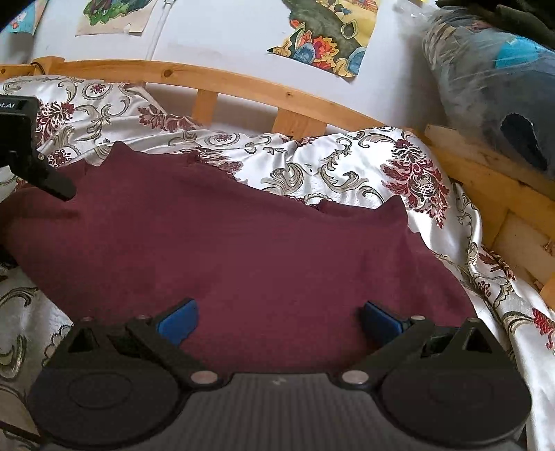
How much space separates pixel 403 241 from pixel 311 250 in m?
0.096

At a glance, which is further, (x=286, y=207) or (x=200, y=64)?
(x=200, y=64)

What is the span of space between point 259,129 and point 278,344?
530 millimetres

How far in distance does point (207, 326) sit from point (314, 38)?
0.679 metres

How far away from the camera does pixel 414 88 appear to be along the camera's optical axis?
1.859 feet

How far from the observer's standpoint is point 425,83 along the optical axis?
55.7 cm

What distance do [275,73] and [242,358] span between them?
629 millimetres

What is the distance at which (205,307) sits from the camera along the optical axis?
0.157 metres

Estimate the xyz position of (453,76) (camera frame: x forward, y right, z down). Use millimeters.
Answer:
(360, 357, -343)

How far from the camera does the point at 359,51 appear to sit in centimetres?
51.9

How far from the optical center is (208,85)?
479 mm

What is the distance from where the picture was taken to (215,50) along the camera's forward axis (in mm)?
492

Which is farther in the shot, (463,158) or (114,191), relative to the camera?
(463,158)

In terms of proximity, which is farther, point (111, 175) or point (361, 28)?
point (361, 28)

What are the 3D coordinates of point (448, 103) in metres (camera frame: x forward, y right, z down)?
(0.425, 0.374, -0.310)

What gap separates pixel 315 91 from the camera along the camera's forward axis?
568mm

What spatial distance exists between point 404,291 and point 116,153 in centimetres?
37.6

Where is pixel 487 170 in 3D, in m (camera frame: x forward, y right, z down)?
(0.355, 0.389, -0.135)

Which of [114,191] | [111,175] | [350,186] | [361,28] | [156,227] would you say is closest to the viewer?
[156,227]

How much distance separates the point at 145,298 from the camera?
14.4 cm

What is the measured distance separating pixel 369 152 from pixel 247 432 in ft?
1.532

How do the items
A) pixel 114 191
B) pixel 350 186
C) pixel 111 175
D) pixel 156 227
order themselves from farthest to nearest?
pixel 350 186, pixel 111 175, pixel 114 191, pixel 156 227

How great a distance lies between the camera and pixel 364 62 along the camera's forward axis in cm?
53.5
